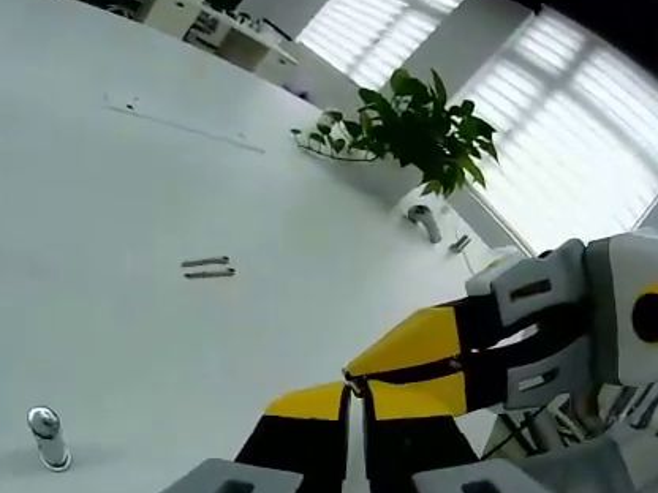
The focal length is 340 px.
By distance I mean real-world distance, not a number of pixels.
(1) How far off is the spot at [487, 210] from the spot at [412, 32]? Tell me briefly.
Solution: Around 198 cm.
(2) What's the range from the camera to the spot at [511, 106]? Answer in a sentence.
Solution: It's roughly 217 cm from the lens.
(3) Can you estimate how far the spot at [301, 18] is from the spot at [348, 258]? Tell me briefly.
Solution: Looks like 445 cm.
